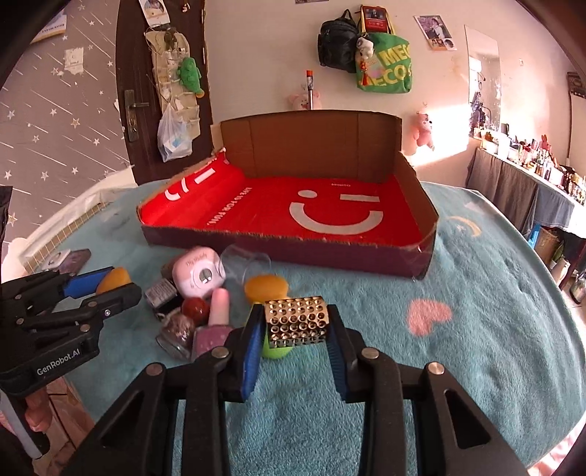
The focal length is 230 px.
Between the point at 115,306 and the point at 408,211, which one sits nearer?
the point at 115,306

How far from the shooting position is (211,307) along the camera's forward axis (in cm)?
17.8

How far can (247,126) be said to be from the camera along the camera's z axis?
1.292ft

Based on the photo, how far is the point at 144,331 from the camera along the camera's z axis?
169 mm

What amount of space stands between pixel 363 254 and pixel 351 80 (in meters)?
1.351

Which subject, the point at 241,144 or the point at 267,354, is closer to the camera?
the point at 267,354

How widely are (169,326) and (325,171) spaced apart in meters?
0.379

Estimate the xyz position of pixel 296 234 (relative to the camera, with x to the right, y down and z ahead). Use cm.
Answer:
(0.3, -2.5, 27.5)

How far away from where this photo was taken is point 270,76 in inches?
42.38

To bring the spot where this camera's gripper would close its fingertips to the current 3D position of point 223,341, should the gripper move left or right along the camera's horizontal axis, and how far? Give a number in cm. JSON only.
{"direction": "left", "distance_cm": 5.1}

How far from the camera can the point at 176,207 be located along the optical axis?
1.048 feet

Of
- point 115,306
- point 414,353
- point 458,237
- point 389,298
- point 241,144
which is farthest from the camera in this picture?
point 241,144

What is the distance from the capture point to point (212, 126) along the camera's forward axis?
38.0 centimetres

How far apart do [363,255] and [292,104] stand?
1.350 m

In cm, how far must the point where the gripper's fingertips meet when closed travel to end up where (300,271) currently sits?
9.9

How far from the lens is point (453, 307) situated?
169 mm

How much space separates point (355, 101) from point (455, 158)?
30.72 inches

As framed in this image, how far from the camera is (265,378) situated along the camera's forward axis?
0.140 m

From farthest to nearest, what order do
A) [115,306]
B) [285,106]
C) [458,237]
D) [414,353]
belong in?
[285,106], [458,237], [414,353], [115,306]

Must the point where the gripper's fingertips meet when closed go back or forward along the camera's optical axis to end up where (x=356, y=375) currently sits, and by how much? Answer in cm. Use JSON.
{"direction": "back", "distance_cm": 6.1}

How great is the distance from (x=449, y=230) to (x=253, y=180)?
38.2 cm

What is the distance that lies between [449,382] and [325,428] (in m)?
0.092

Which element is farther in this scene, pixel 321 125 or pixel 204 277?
pixel 321 125

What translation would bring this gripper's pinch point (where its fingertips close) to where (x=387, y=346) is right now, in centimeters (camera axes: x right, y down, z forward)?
(7.1, 3.4, 2.3)

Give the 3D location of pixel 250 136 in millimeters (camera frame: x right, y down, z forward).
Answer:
(-88, -240, 407)

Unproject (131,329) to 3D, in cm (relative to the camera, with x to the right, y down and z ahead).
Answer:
(-16.0, 7.4, 17.0)

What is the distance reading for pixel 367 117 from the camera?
32.7cm
